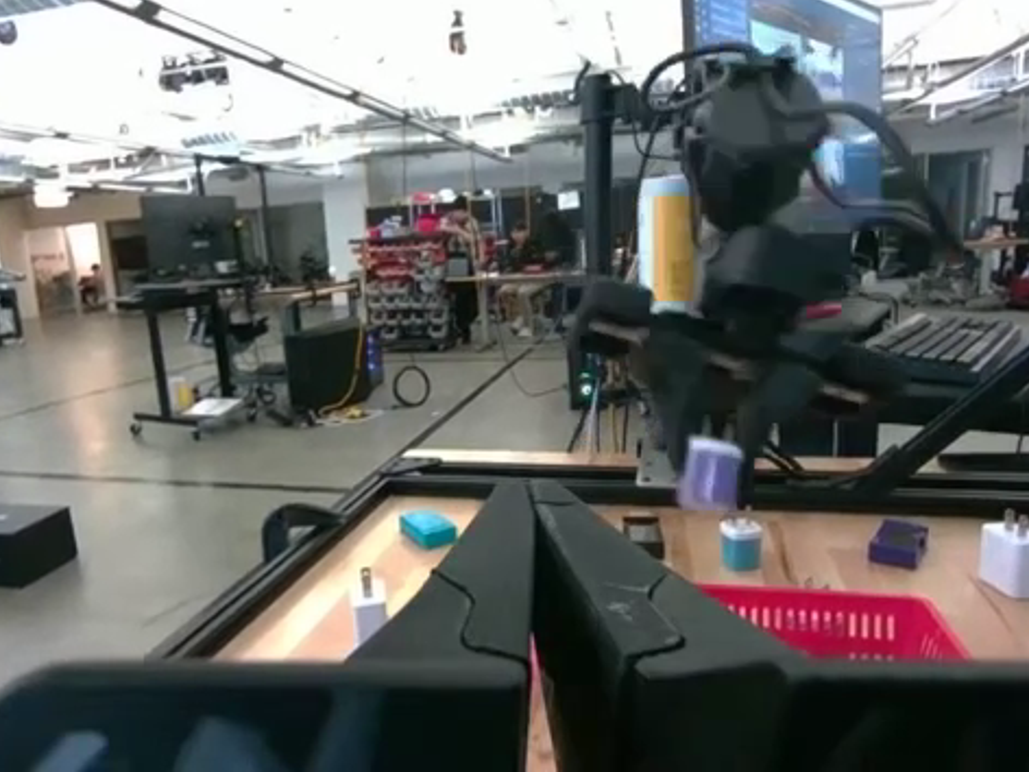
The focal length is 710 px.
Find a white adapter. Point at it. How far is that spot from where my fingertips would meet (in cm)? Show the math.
Where the fingertips would meet: pixel (529, 509), depth ≈ 11.0 cm
White adapter: pixel (1012, 572), depth ≈ 51.5 cm
Ahead = object depth − fingertip depth = 51.5 − 11.0 = 40.5 cm
Right of the fingertips ≈ 39.5 cm
Down from the fingertips ≈ 11.9 cm
Total distance = √(ahead² + right² + down²) = √(40.5² + 39.5² + 11.9²) = 57.8 cm
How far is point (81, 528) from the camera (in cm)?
293.7
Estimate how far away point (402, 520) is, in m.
0.71
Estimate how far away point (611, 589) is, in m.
0.07
